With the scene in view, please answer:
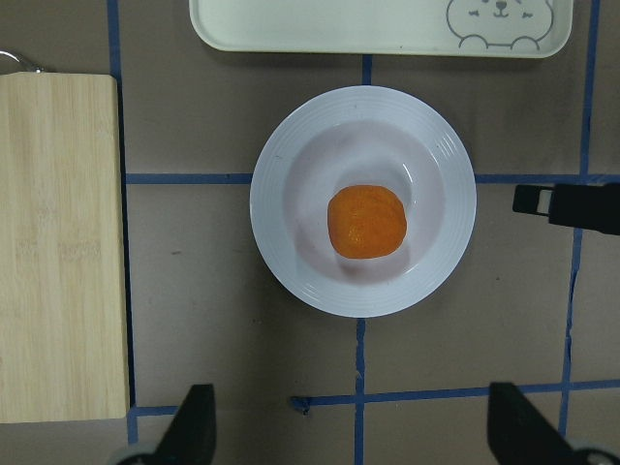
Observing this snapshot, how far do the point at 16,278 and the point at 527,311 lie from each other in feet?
1.759

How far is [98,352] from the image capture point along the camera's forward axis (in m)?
0.450

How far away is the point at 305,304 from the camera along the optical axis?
48.1cm

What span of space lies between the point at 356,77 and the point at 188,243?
0.781 feet

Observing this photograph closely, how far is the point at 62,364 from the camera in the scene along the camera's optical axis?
0.447 m

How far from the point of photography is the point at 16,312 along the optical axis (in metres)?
0.436

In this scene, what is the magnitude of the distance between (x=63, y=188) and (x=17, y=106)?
8.4cm

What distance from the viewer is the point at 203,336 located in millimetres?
473

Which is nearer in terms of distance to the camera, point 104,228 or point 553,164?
point 104,228

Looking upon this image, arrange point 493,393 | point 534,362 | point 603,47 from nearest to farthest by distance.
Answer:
point 493,393, point 603,47, point 534,362

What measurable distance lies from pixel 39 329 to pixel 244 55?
333 millimetres

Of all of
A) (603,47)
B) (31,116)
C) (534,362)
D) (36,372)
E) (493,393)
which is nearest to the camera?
(493,393)

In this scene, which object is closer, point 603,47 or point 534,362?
point 603,47

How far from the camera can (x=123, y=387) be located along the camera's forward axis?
0.457 meters

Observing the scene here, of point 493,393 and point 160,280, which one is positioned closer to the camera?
point 493,393

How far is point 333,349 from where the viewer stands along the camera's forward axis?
0.493m

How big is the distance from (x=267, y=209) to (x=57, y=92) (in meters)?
0.221

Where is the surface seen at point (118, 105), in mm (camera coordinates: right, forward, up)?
(-190, 431, 121)

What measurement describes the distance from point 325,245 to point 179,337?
0.179 meters

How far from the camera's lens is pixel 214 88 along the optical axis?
0.440 meters

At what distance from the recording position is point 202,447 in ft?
0.407

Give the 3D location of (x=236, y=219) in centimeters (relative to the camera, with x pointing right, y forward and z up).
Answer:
(-8.2, 46.0, 1.2)

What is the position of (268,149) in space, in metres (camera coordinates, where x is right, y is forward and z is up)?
(-0.045, 0.420, 0.076)
